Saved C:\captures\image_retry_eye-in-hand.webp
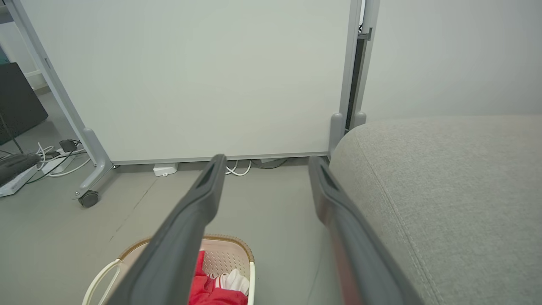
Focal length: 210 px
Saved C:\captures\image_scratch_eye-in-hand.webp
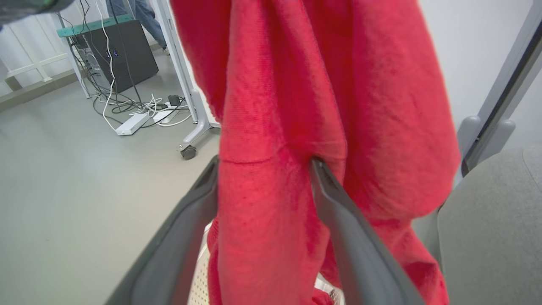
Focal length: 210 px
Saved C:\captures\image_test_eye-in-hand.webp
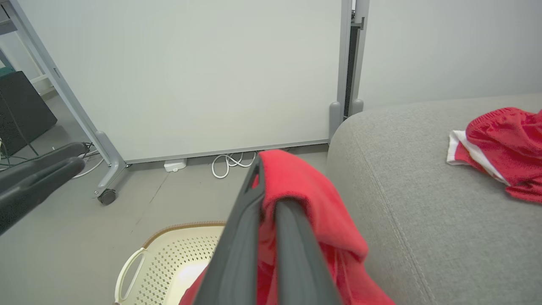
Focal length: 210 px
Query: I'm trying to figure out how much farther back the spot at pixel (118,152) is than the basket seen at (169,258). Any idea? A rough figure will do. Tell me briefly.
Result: My estimate is 37 cm.
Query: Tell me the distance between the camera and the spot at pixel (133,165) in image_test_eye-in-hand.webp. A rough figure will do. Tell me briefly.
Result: Depth: 102 cm.
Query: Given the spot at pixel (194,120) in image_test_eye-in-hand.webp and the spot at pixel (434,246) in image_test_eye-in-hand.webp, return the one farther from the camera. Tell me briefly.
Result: It would be the spot at pixel (194,120) in image_test_eye-in-hand.webp.
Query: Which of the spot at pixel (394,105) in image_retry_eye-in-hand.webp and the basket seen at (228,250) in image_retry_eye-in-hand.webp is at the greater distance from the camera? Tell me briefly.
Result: I'd go with the spot at pixel (394,105) in image_retry_eye-in-hand.webp.
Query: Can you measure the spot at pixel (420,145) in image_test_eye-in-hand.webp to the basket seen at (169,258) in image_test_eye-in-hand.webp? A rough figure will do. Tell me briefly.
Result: It's about 61 cm.
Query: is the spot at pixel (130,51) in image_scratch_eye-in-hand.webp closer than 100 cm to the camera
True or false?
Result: False.
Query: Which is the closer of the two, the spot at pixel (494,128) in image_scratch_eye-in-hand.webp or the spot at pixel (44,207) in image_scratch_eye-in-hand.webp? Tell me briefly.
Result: The spot at pixel (494,128) in image_scratch_eye-in-hand.webp is in front.
